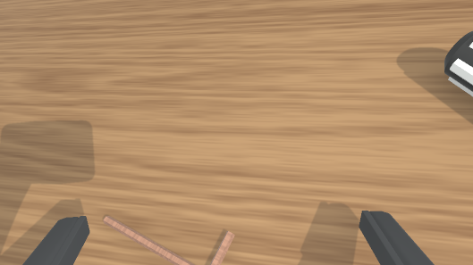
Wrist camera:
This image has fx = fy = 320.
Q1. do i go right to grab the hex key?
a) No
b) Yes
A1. a

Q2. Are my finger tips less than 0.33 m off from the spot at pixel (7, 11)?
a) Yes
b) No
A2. a

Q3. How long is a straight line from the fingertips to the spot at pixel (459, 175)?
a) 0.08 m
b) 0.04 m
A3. a

